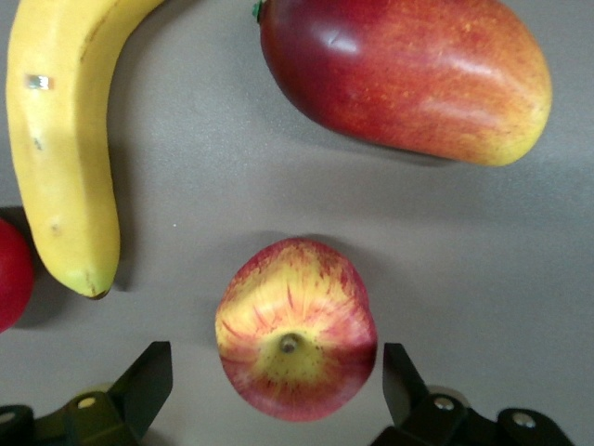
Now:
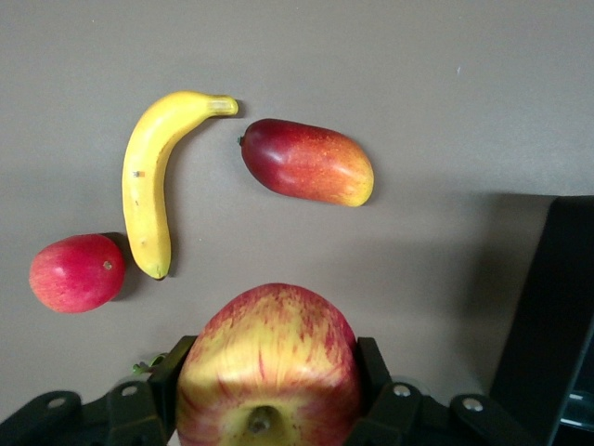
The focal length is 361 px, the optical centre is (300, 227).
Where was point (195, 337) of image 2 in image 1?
on the gripper
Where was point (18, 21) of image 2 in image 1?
out of view
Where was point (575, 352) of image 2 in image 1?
out of view
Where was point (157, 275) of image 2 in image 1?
[88, 291]
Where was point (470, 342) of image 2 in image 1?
out of view
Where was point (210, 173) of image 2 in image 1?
[195, 98]
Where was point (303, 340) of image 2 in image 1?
moved
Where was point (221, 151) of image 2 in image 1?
[218, 55]
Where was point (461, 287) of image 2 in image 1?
out of view
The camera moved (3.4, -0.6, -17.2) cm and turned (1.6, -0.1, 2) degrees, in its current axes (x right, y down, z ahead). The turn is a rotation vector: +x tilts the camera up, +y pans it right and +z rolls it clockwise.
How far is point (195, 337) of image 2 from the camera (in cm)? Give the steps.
Match in image 1: it moves with the camera, so can't triangulate
Estimated depth ≈ 15.4 cm
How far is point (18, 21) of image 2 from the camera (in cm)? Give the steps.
Match in image 1: out of view, so can't triangulate
Estimated depth ≈ 35.5 cm
